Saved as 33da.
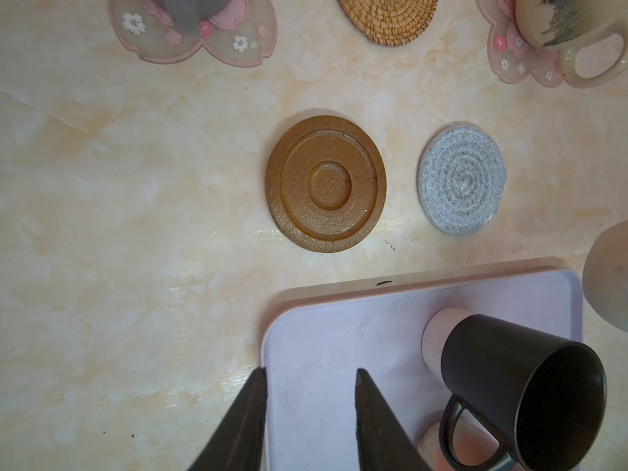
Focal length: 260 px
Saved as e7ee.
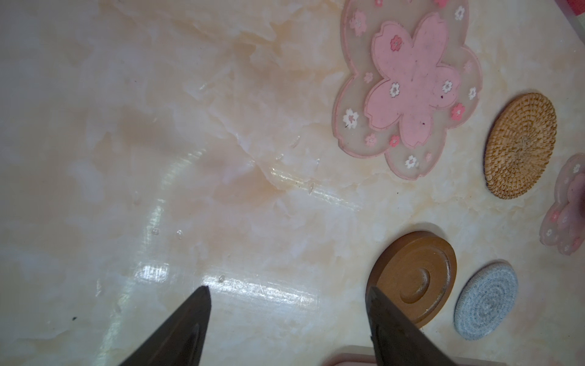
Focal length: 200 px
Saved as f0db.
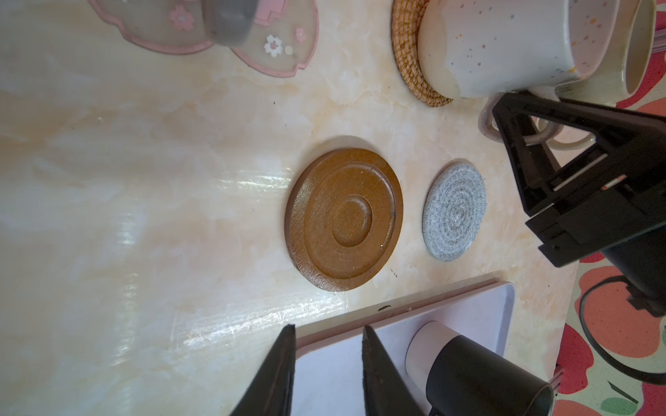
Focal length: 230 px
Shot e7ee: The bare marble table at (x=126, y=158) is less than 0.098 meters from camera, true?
No
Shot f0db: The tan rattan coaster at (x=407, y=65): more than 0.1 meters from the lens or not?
Yes
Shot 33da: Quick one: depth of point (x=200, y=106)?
Roughly 0.204 meters
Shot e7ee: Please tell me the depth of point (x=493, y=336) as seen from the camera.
Roughly 0.303 meters
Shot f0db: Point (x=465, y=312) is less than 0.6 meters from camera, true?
Yes
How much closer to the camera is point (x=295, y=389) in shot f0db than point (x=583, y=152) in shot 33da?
0.131 meters
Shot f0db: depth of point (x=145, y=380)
Roughly 0.142 meters
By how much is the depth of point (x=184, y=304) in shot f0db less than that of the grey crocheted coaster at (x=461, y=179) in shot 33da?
0.123 meters
